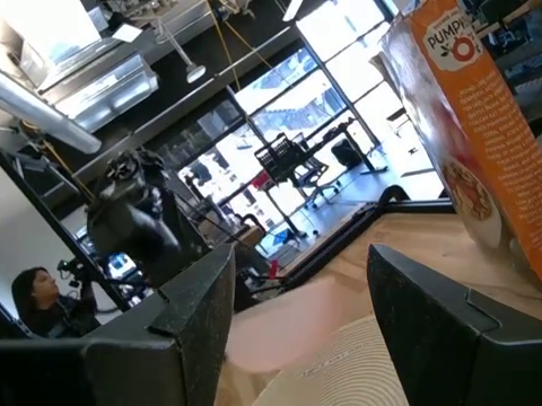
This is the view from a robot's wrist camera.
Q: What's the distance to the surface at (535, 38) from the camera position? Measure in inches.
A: From the viewpoint of this photo, the surface at (535, 38) is 104.4 inches away.
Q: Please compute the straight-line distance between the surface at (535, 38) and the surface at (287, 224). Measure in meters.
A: The actual distance between the surface at (535, 38) and the surface at (287, 224) is close to 2.672 meters.
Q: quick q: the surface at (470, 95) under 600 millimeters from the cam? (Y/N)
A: Y.
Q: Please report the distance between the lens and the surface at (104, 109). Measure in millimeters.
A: The surface at (104, 109) lies at roughly 3800 millimeters from the camera.
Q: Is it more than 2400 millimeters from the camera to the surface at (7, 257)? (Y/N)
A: Y.
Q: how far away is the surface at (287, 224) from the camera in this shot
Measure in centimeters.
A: From the lens, the surface at (287, 224) is about 411.5 centimeters away.
